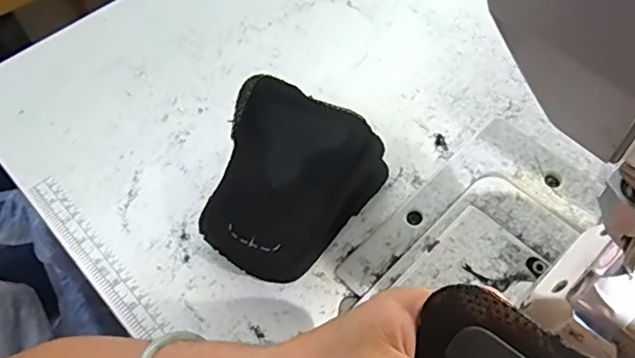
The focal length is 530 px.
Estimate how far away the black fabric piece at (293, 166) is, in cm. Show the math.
Opposite edges: (326, 102), (249, 275)
True size ≈ 14.6 cm
Size in the image = sqrt((326 - 249)^2 + (275 - 102)^2) = 189 px
Distance from the camera = focal length * true size / size in the image = 530 * 14.6 / 189 = 40.9 cm
